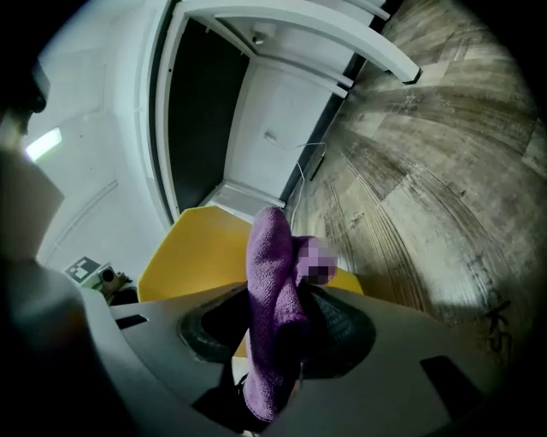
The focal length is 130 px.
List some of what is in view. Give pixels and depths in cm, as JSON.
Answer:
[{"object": "cloth", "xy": [272, 289], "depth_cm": 8.0}]

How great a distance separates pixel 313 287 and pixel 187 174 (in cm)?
85.3

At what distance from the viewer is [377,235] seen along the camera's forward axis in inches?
7.88

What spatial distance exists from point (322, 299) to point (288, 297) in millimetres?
22

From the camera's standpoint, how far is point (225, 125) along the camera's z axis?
2.605ft

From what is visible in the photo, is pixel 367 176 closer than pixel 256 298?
No

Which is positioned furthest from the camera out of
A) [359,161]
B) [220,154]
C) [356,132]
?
[220,154]

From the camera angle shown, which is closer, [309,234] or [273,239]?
[273,239]

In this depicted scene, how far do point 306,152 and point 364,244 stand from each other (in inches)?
38.90

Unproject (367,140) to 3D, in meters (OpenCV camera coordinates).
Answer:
(0.284, -0.250, 0.315)

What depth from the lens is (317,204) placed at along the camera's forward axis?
54.6 centimetres

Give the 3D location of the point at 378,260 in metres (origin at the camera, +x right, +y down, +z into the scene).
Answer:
(0.170, 0.068, 0.179)

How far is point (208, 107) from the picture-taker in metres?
0.53

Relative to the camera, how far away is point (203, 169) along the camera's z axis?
0.81 m

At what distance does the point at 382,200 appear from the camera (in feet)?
0.70

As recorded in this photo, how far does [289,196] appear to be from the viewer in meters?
1.33

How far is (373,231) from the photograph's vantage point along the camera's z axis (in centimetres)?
21.4

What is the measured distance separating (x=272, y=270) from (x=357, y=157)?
44.1cm
